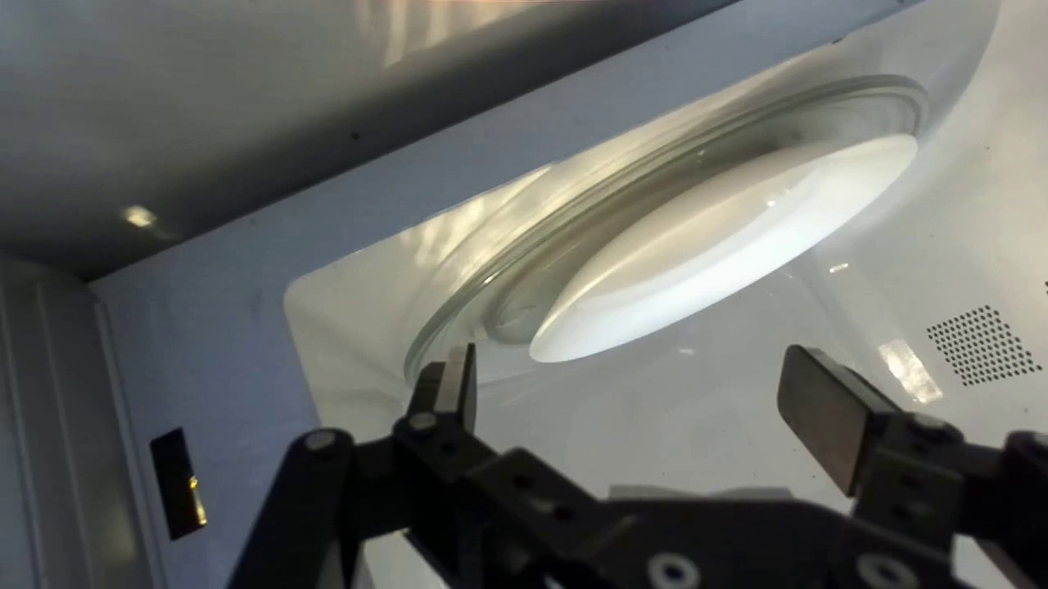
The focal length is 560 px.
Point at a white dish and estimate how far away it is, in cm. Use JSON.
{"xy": [715, 240], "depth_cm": 29.1}
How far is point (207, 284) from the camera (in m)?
0.167
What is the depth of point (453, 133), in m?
0.180
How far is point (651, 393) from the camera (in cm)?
41.5
